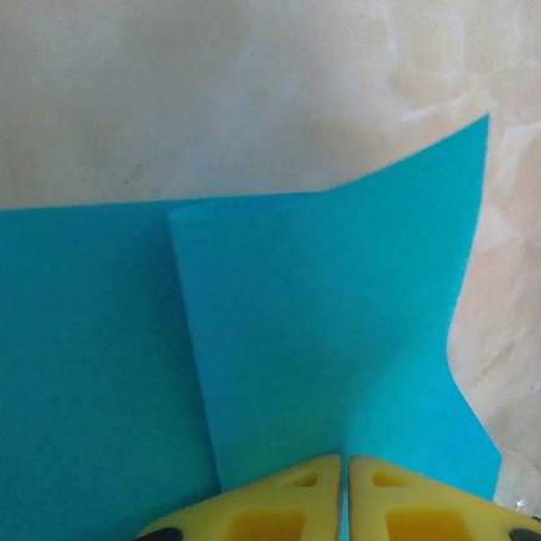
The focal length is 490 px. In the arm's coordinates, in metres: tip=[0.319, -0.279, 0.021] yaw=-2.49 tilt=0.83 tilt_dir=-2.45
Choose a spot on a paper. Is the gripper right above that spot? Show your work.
Paper: pixel (326, 311)
Going straight down, the gripper lands at: (323, 463)
Offset right in the picture ≈ -0.003 m
Offset up in the picture ≈ 0.036 m
Picture right, in the arm's axes = (cos(yaw), sin(yaw)) = (cos(-2.49), sin(-2.49)) = (-0.795, -0.606)
Picture up, in the arm's axes = (-sin(yaw), cos(yaw)) = (0.606, -0.795)
Move = offset right × picture right + offset up × picture up = -0.003 × (-0.795, -0.606) + 0.036 × (0.606, -0.795) = (0.024, -0.027) m
Target = tip + move = (0.319, -0.279) + (0.024, -0.027) = (0.343, -0.306) m
Length of the move = √(0.024² + (-0.027)²) = 0.036 m
Lined up (within 0.02 m)? 0.036 ≥ 0.02, so no
